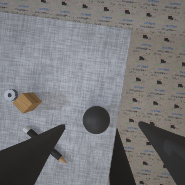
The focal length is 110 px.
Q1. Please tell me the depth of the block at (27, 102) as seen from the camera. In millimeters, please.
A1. 235

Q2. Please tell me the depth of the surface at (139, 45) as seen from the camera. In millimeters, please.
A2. 986

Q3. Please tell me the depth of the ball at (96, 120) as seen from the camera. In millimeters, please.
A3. 202

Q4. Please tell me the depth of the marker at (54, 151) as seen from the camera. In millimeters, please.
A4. 261

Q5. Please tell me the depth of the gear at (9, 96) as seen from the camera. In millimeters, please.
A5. 272

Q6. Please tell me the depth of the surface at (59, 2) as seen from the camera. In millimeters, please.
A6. 1047

